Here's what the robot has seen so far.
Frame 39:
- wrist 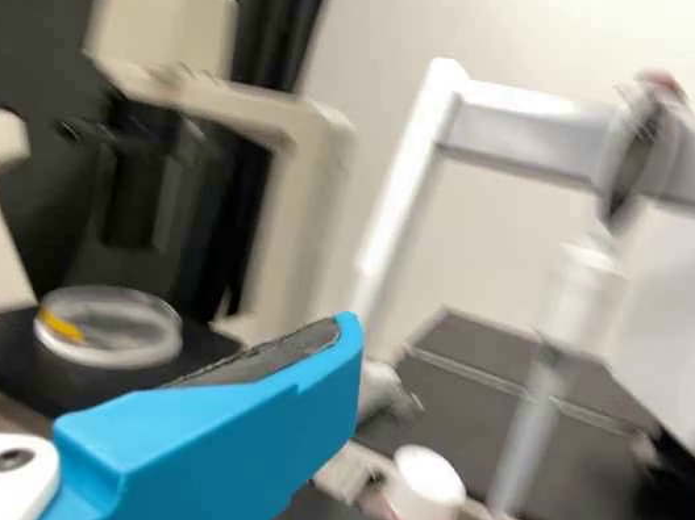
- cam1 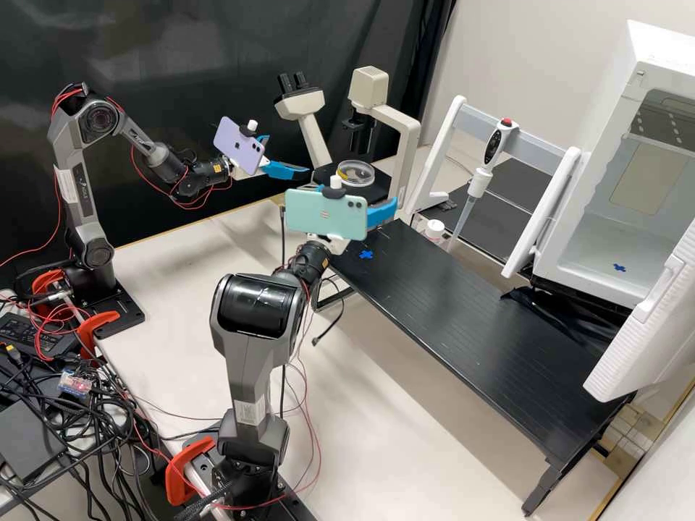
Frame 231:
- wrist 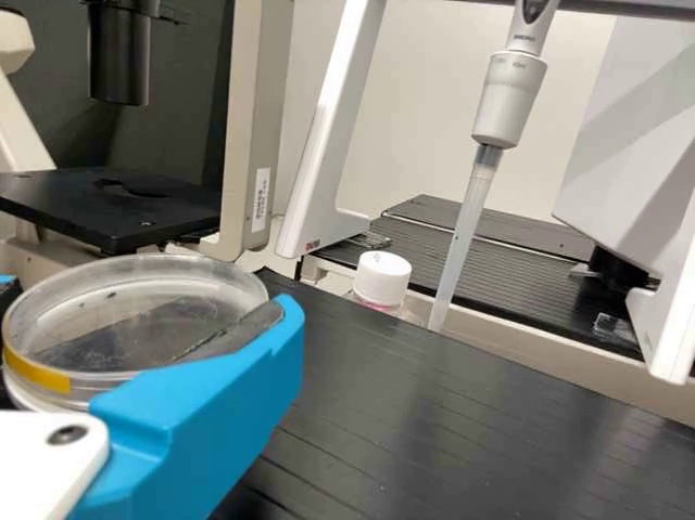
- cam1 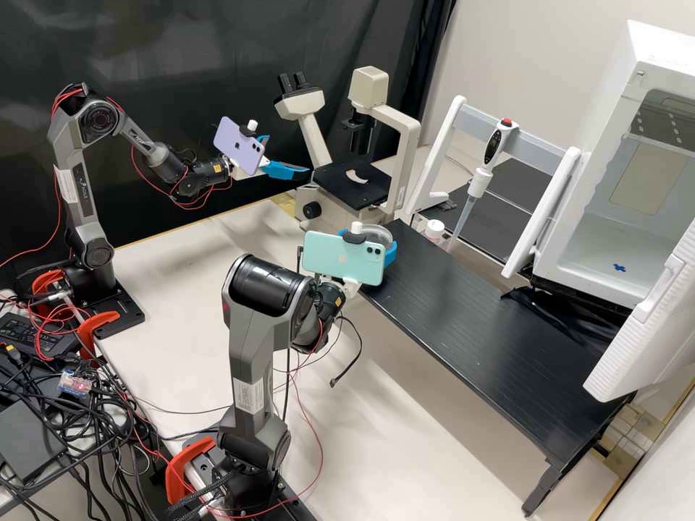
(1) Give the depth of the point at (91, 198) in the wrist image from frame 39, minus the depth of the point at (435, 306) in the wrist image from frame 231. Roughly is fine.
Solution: 582 millimeters.
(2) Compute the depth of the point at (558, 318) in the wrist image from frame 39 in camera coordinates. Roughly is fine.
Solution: 350 millimeters.
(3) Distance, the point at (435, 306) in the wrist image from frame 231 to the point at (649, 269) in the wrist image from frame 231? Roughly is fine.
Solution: 152 millimeters.
